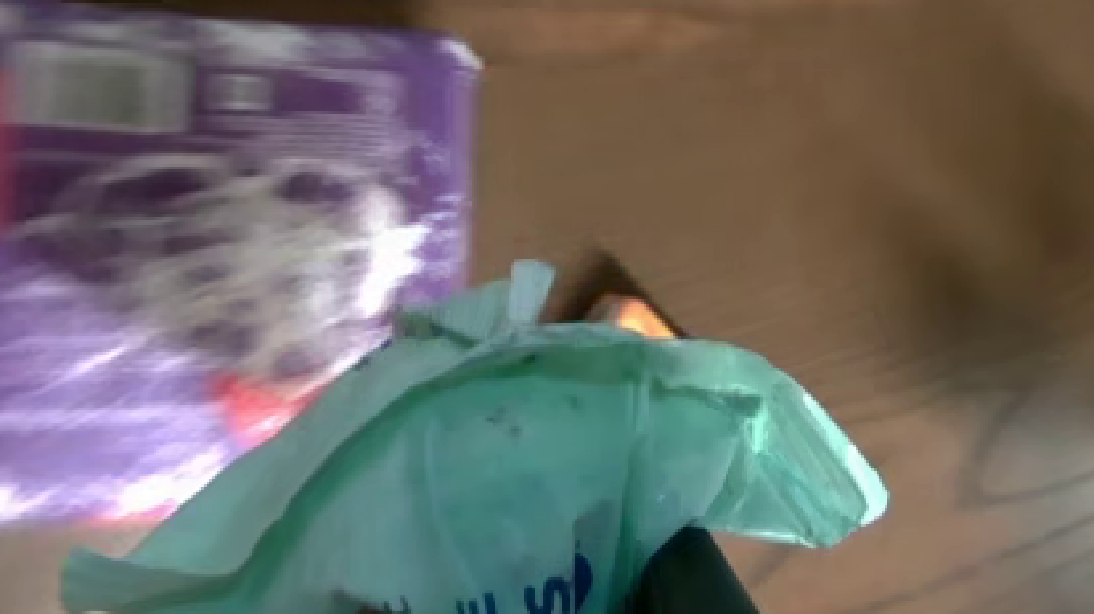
To make the centring error on the barcode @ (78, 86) worse, should the camera be rotated right or left?
A) left
B) right
B) right

If the barcode were pushed sideways toward the image's middle, would it go left or right?
A) left
B) right
B) right

If the items were listed from top to bottom as they appear in the image, would the green packet @ (467, 498) come after the barcode?
A) no
B) yes
B) yes

Suppose a laser rangefinder on the camera measures both. Which reflection returns later, the green packet @ (467, 498) or the barcode?
A) the barcode
B) the green packet
A) the barcode

Pulled directly away from the camera, would the green packet @ (467, 498) lead the way ahead of the barcode?
A) yes
B) no
B) no

